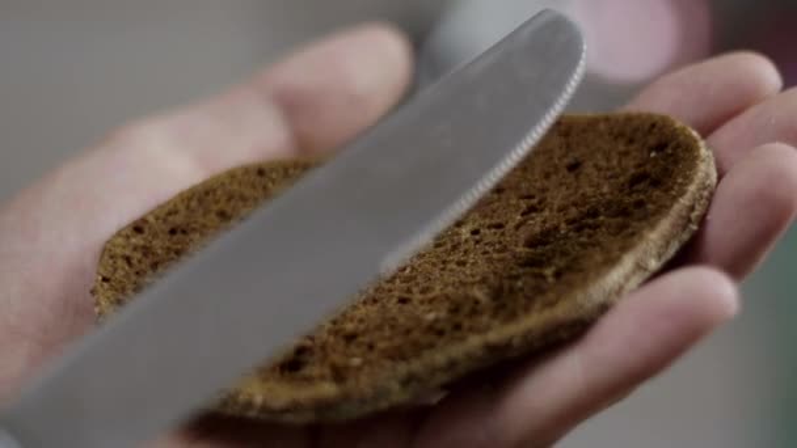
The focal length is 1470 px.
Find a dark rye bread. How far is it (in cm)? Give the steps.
Pixel: (466, 271)
Edge pixels: (98, 313), (707, 203)
Size in pixels = sqrt((707 - 98)^2 + (313 - 203)^2) = 619 px
True size ≈ 11.0 cm
Depth = focal length * true size / size in pixels = 1470 * 11.0 / 619 = 26.1 cm
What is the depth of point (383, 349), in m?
0.247
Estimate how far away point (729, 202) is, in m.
0.260
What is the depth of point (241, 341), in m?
0.234
